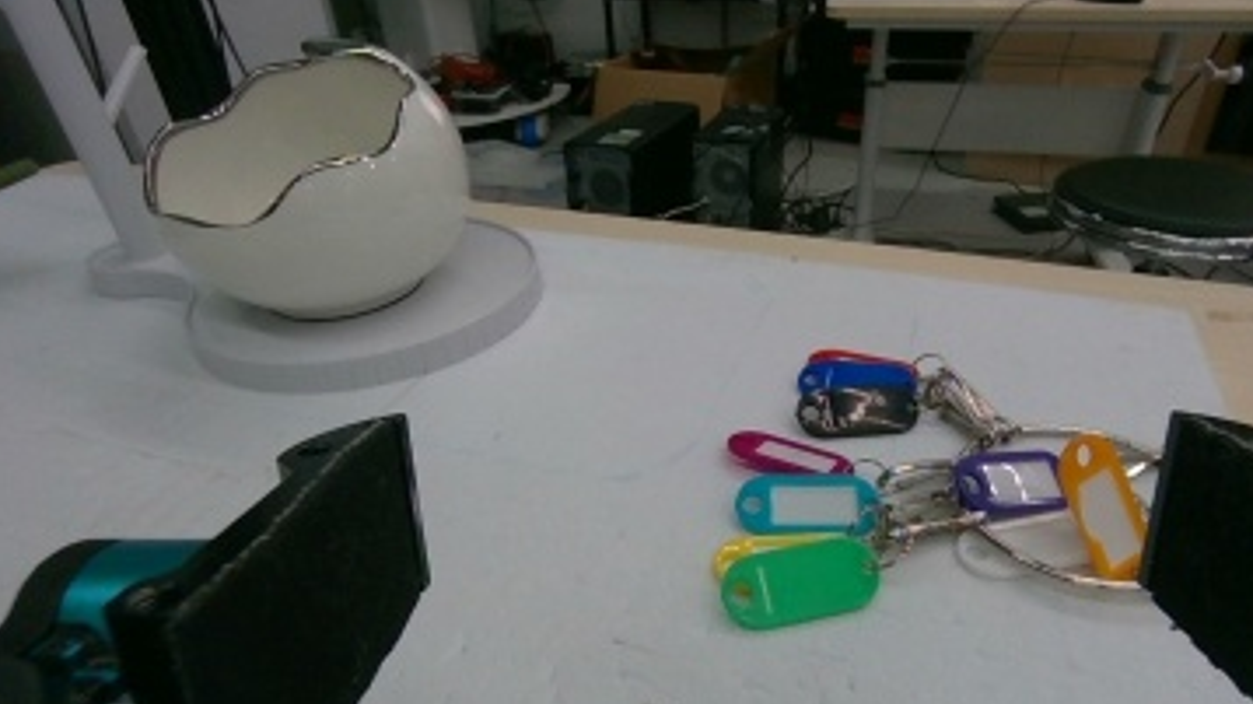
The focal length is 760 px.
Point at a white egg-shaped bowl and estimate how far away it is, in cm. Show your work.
Position in the image: (306, 187)
Opposite edges: (193, 270), (444, 109)
Size in pixels = sqrt((444 - 193)**2 + (270 - 109)**2) = 298 px
True size ~ 12.4 cm
Depth = focal length * true size / size in pixels = 760 * 12.4 / 298 = 31.6 cm
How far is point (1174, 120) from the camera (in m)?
2.001
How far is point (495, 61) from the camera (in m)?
2.862
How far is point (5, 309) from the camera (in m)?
0.395
